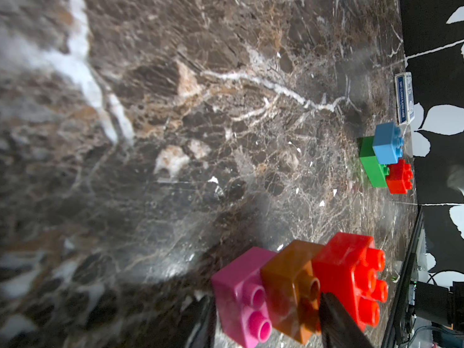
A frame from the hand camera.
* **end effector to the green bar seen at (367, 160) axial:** 18.3cm
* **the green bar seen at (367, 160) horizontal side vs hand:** right
